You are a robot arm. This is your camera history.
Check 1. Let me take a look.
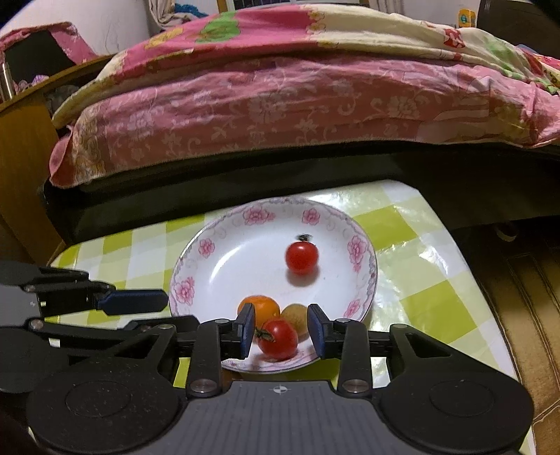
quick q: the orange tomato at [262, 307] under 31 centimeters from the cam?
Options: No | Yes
Yes
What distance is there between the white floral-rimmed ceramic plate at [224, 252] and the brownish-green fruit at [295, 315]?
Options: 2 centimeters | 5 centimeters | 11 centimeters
11 centimeters
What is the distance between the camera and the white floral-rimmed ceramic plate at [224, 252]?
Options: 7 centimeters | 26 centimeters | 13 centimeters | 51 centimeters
26 centimeters
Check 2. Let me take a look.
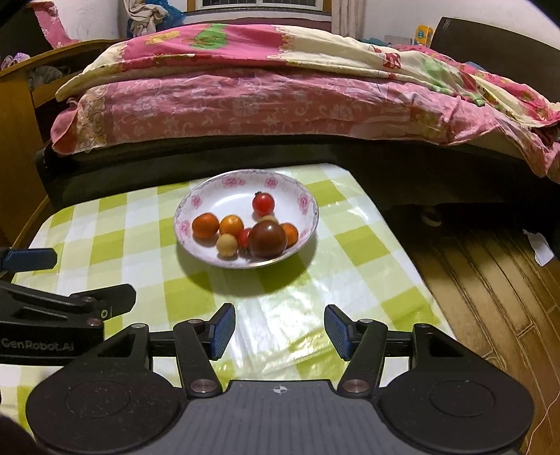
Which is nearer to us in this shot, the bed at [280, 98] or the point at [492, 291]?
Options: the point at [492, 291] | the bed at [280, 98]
the bed at [280, 98]
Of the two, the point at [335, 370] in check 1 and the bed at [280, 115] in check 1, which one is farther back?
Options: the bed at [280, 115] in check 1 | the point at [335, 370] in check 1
the bed at [280, 115] in check 1
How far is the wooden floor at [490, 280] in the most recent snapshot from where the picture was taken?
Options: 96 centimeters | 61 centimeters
61 centimeters
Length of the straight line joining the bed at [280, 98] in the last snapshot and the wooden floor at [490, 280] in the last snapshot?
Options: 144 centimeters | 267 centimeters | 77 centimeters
77 centimeters
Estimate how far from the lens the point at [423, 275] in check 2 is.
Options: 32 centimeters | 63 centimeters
63 centimeters
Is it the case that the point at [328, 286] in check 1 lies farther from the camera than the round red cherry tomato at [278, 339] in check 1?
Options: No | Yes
Yes
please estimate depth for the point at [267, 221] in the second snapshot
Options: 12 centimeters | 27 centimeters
27 centimeters
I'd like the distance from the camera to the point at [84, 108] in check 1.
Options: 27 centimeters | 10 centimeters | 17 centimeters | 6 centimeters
27 centimeters
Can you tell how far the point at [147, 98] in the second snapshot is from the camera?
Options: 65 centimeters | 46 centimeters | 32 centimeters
32 centimeters
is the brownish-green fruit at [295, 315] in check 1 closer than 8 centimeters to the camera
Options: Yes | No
No
